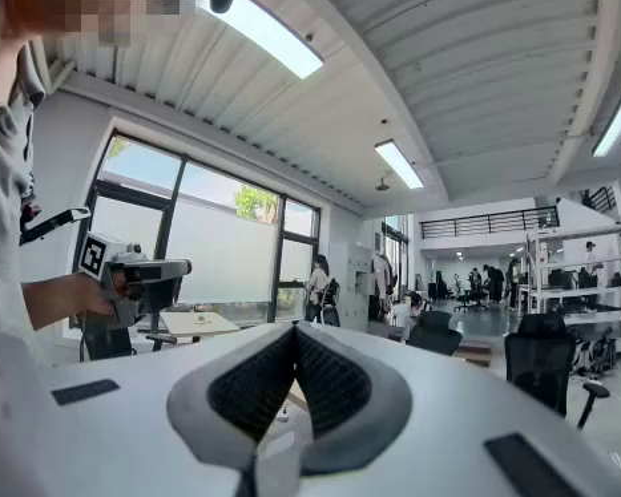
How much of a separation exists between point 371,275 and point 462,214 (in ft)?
11.400

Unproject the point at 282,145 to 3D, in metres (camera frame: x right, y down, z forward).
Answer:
(-0.360, -1.355, 2.410)

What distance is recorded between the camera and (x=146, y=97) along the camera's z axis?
138.4 cm

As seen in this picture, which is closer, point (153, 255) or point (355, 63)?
point (355, 63)

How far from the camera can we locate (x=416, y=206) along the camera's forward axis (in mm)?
3700

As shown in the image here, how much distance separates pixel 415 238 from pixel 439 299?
1.937 m

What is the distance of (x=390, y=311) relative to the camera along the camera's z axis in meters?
4.659

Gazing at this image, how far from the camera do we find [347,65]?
1.212m

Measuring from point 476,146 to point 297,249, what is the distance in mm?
3116

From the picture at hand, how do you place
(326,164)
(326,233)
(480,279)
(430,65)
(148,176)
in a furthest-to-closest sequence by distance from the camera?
(480,279)
(326,233)
(326,164)
(148,176)
(430,65)

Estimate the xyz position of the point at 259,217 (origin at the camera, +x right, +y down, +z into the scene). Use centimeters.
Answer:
(-78.6, -47.9, 302.5)

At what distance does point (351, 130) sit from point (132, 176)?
8.535ft

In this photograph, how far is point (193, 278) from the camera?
2311 millimetres

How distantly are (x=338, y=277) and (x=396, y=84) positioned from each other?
112.82 inches

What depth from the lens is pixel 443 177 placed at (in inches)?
111.16

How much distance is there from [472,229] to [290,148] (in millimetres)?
5136

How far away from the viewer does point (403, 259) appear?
17.240 feet

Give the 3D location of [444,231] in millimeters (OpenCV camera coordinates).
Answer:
(3725, -386, 5046)

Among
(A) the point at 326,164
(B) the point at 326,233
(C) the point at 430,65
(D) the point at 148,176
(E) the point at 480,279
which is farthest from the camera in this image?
(E) the point at 480,279

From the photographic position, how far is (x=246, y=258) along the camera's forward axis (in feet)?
9.410

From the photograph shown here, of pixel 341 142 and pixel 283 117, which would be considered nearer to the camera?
pixel 283 117

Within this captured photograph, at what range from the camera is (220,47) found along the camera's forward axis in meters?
1.023

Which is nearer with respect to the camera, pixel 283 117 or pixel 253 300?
pixel 283 117
